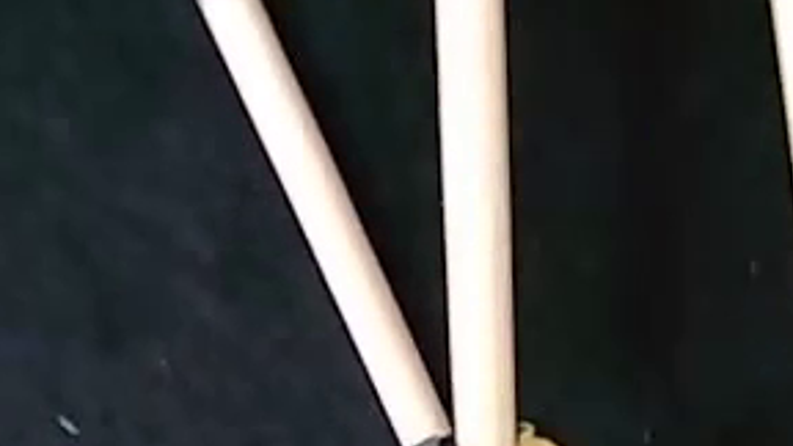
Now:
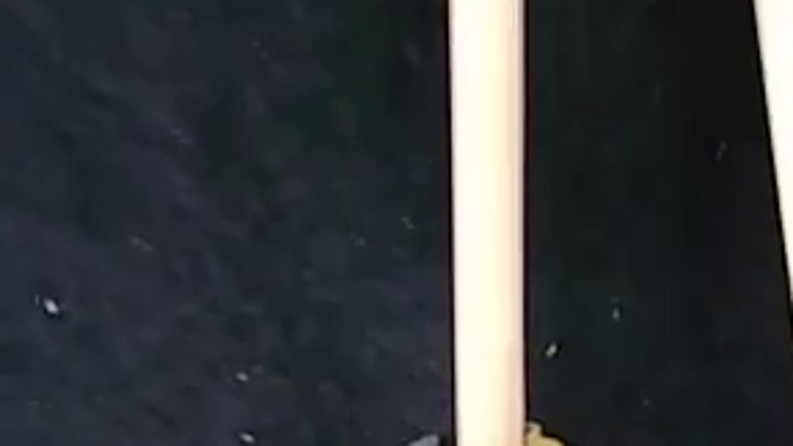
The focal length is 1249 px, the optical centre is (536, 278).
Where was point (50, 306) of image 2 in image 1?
[68, 427]
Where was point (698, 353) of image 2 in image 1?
out of view
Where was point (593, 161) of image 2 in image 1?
[623, 275]
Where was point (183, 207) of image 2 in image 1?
[204, 326]
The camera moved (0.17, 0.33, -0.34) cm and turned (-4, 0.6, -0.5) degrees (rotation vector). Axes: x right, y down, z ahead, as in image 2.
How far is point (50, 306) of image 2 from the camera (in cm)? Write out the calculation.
In image 1: (68, 427)
Lens distortion: small
Without the rotation = (68, 427) rotated by (4, -0.6, 0.5) degrees = (55, 335)
Disparity in y = 335 - 306 = 29 px
Pixels from centre = 335 - 278 = 57 px
Depth = (focal length * move down - pixels from centre * move ahead) / disparity = (1249 * 0.33 - 57 * (-0.34)) / 29 = (412.17 - (-19.38)) / 29 = 431.55 / 29 = 14.9 cm
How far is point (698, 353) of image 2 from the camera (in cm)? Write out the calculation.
In image 1: out of view, so can't triangulate
Depth ~ 14.5 cm
